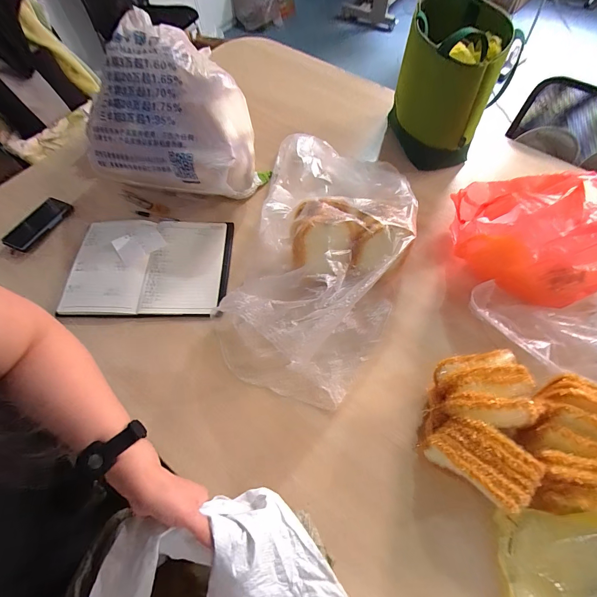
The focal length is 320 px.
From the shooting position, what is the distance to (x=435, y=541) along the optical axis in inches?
19.87

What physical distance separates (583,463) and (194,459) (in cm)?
60.4

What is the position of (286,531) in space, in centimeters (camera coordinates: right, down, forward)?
(-1.6, 31.2, 43.1)

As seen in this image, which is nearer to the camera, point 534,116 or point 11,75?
point 534,116

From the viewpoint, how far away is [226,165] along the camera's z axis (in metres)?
0.67

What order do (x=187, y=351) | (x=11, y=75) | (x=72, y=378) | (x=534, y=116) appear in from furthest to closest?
1. (x=11, y=75)
2. (x=534, y=116)
3. (x=187, y=351)
4. (x=72, y=378)

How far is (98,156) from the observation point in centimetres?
72.8

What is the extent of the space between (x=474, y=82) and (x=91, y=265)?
0.93 m

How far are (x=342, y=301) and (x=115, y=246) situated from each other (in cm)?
55.4

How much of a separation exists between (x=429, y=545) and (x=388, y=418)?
0.19 meters

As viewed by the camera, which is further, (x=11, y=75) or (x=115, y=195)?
(x=11, y=75)

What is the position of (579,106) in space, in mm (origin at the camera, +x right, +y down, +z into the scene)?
(887, -607, 1019)

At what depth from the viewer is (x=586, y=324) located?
565 millimetres

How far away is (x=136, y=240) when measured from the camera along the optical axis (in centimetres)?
75.7

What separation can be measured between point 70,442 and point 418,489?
519 mm

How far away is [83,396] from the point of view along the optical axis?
1.231 ft

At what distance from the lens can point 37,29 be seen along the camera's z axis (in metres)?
1.33

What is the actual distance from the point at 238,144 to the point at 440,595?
871 mm

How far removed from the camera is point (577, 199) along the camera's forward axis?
0.57 meters

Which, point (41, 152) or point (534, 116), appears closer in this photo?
point (534, 116)

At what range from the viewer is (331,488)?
55.1cm

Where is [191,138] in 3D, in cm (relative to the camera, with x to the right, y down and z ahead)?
(-21.5, -32.2, 64.8)

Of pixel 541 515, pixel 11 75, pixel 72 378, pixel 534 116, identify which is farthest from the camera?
pixel 11 75
